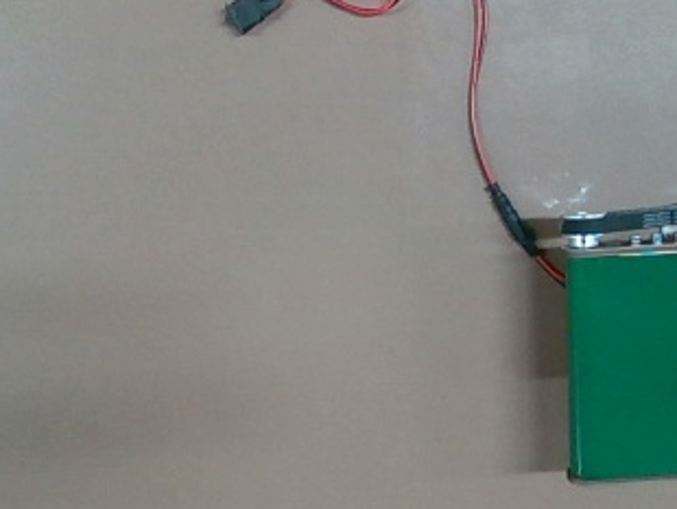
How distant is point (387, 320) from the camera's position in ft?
2.01

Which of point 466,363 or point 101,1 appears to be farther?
point 466,363

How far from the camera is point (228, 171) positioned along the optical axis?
59.4 centimetres

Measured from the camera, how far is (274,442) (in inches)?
24.58

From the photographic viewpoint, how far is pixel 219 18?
1.895 feet

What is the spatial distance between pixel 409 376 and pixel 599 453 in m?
0.14

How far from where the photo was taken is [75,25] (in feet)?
1.89

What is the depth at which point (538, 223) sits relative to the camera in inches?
23.86

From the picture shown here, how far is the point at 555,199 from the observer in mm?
604

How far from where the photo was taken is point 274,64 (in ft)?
1.91

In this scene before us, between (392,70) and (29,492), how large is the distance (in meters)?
0.41

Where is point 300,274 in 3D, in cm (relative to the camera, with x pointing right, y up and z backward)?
(-2.8, -1.4, -60.6)

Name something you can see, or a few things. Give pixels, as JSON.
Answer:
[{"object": "red wire", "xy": [477, 57]}]

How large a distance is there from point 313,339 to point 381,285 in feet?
0.21

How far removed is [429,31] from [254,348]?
0.835 ft

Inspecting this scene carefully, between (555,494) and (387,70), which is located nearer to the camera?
(387,70)

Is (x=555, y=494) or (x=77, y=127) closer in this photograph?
(x=77, y=127)

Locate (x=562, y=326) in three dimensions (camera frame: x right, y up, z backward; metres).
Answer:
(0.162, -0.052, -0.618)
